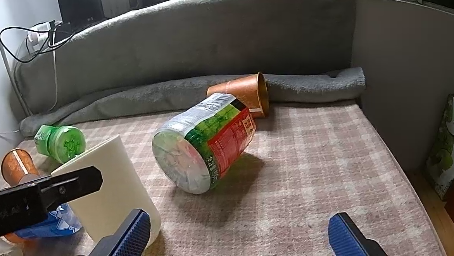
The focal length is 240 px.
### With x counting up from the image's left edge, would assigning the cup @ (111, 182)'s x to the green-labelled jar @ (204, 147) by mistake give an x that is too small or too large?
Too small

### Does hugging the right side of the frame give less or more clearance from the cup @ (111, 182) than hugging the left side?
More

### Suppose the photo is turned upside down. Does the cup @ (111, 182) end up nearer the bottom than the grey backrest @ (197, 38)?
No

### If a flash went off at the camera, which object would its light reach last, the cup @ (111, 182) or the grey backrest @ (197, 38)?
The grey backrest

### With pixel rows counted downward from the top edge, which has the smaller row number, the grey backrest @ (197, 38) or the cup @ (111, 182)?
The grey backrest

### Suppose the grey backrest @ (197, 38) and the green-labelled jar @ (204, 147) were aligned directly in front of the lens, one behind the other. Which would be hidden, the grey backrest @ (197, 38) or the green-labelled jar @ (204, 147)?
The grey backrest

